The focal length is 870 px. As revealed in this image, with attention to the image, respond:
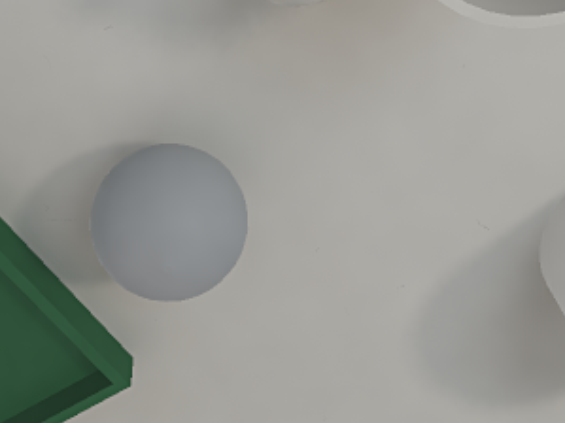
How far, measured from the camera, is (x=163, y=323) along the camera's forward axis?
0.38 metres

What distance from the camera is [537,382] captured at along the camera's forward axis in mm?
415

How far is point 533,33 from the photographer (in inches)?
12.49

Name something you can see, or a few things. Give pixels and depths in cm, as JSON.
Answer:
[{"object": "ball", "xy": [169, 221], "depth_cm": 28.6}]

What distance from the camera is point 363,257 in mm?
367

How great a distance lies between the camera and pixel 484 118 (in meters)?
0.34

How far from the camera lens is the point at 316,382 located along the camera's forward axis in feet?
1.32

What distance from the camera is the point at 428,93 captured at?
32.7cm

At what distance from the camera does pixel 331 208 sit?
0.35 meters
